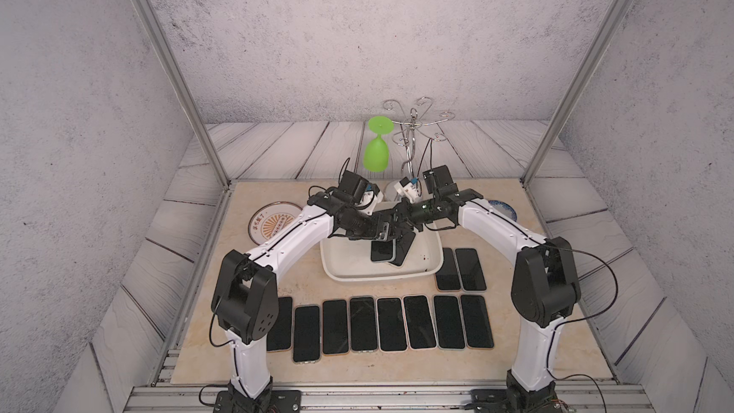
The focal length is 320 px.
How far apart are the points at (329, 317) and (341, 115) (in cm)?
63.7
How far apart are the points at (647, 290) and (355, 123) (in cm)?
90.7
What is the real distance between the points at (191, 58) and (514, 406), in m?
1.186
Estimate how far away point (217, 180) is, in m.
1.238
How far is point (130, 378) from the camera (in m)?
0.766
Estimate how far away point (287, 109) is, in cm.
105.0
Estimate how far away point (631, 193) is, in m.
0.801
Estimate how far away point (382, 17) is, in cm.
84.0
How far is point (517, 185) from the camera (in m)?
1.229
